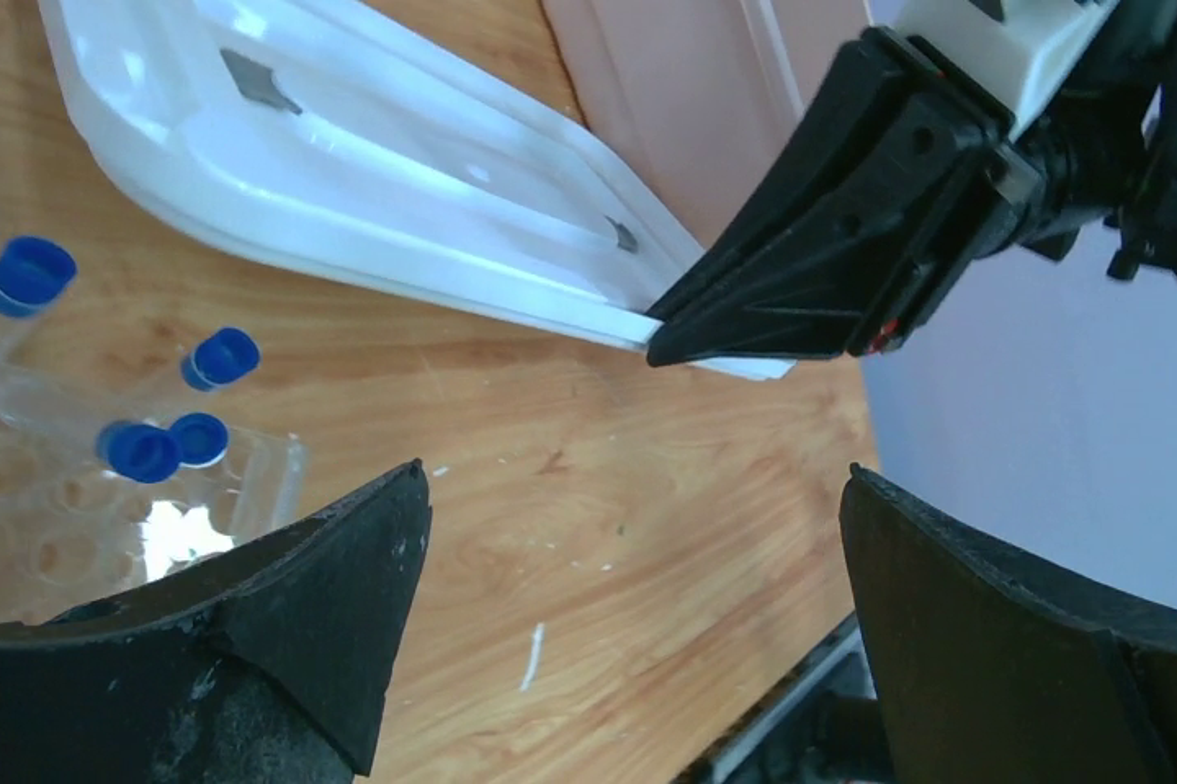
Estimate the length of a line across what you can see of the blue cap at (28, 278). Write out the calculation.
True size ≈ 1.9 cm
Endpoints: (4, 315), (53, 241)
Size in pixels = √((53 − 4)² + (315 − 241)²) = 89 px
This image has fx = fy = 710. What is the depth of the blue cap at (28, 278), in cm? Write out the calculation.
Depth = focal length × true size ÷ size in pixels = 710 × 1.9 ÷ 89 = 15.2 cm
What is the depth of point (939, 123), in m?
0.201
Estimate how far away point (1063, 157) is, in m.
0.253
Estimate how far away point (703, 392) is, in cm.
52.4
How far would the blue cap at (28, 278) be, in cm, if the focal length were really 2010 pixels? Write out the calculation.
Depth = focal length × true size ÷ size in pixels = 2010 × 1.9 ÷ 89 = 42.9 cm
